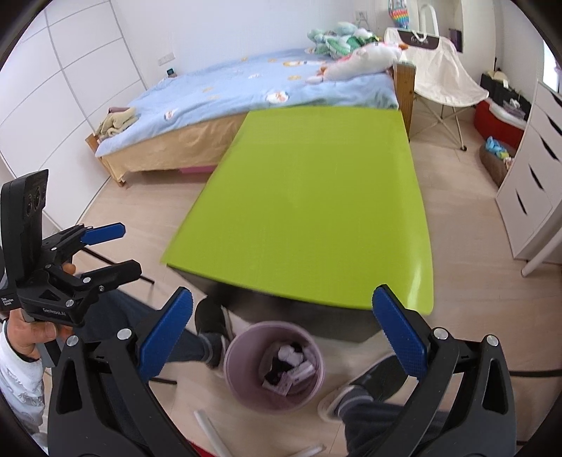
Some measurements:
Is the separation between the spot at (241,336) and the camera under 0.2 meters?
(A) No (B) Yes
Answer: (A) No
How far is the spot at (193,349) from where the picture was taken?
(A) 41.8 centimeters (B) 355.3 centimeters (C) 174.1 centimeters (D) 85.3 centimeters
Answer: (A) 41.8 centimeters
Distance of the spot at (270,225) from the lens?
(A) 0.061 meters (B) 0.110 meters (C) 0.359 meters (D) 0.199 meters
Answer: (C) 0.359 meters
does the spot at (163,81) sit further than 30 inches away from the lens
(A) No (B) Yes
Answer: (B) Yes
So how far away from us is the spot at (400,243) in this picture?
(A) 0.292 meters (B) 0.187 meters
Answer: (A) 0.292 meters
